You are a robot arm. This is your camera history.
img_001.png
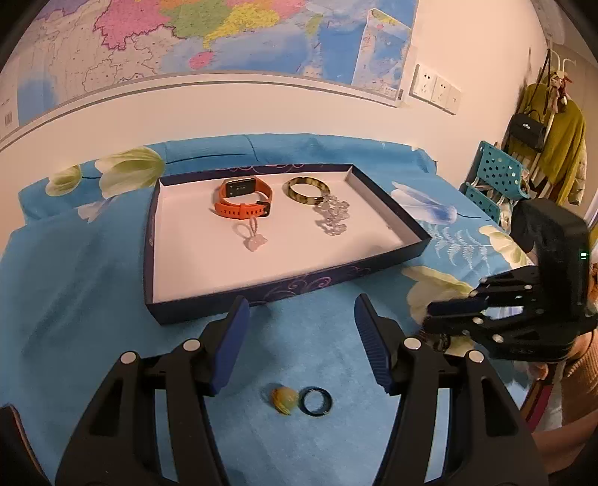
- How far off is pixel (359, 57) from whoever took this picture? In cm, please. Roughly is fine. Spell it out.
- Thirty-three centimetres.
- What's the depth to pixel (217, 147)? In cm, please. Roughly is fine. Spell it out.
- Thirty-three centimetres.
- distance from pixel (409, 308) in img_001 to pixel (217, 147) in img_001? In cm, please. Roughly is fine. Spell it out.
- Thirty-five centimetres.
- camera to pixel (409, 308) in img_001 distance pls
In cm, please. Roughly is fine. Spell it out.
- Twenty-one centimetres.
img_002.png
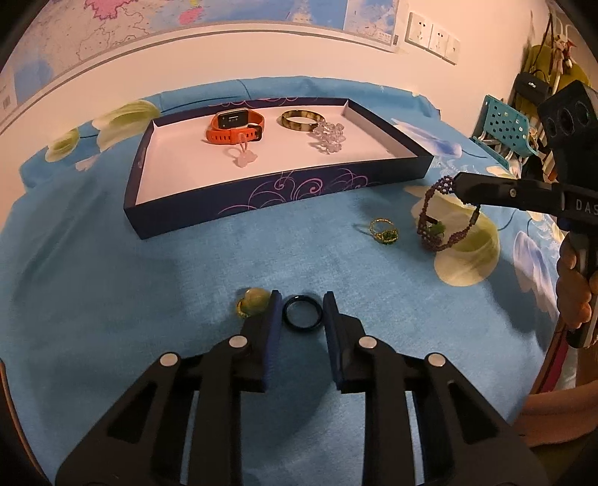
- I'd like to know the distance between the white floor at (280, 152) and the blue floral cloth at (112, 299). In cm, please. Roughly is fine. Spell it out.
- Twenty-one centimetres.
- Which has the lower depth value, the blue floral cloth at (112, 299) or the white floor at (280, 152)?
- The blue floral cloth.
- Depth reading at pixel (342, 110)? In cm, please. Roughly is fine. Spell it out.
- Thirty-three centimetres.
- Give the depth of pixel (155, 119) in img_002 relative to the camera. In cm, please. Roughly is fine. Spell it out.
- Twenty-two centimetres.
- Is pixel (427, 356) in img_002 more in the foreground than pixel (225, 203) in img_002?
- Yes.
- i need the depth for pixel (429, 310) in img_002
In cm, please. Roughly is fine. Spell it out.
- Thirteen centimetres.
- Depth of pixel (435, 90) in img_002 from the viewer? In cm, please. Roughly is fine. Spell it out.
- Forty-eight centimetres.
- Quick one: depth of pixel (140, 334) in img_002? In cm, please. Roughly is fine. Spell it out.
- Ten centimetres.
